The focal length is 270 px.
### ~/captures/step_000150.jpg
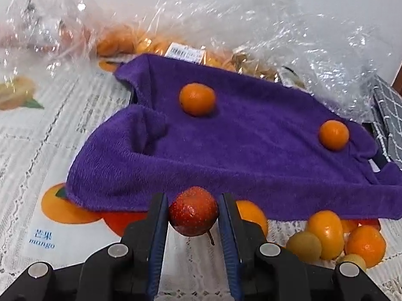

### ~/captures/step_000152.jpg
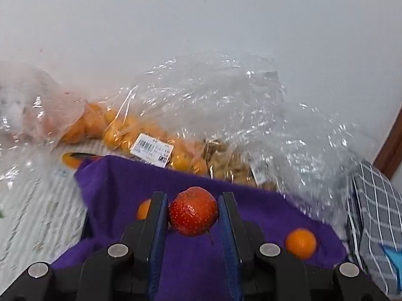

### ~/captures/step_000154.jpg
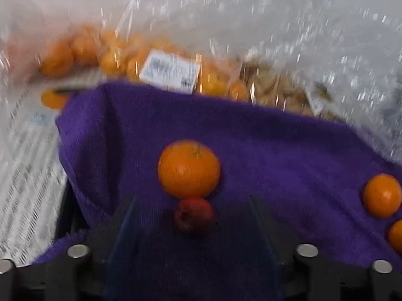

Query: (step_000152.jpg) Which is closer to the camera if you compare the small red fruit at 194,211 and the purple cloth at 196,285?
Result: I'd say the small red fruit.
